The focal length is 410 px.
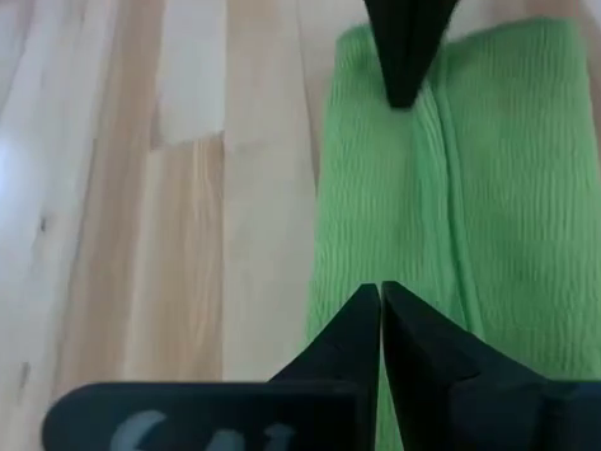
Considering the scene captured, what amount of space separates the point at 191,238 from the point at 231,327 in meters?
0.046

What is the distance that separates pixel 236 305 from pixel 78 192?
0.115 m

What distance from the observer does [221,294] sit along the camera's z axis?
16.8 centimetres

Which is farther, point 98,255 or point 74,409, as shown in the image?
point 98,255

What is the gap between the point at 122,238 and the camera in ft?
0.646

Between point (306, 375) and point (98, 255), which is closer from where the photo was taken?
point (306, 375)

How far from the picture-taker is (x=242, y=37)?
0.231 meters

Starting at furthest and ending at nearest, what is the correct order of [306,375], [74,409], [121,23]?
[121,23]
[306,375]
[74,409]

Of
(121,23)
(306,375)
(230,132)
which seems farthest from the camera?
(121,23)

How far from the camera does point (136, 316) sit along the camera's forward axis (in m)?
0.177

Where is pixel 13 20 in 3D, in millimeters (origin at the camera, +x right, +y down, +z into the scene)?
(-207, -148, 317)

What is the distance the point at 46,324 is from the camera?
0.190 m

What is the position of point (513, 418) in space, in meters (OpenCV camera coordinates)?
(0.021, 0.019, 0.038)

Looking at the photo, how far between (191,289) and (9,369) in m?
0.088

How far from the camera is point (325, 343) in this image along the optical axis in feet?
0.229

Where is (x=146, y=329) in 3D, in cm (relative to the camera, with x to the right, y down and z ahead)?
(-6.2, 4.2, 17.2)

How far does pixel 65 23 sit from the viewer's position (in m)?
0.295

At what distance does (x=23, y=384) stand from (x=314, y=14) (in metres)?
0.221

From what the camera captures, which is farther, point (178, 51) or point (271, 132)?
point (178, 51)

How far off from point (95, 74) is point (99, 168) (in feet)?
0.243

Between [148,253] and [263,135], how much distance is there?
0.245 ft

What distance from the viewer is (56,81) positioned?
268mm

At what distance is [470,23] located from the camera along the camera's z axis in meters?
0.187
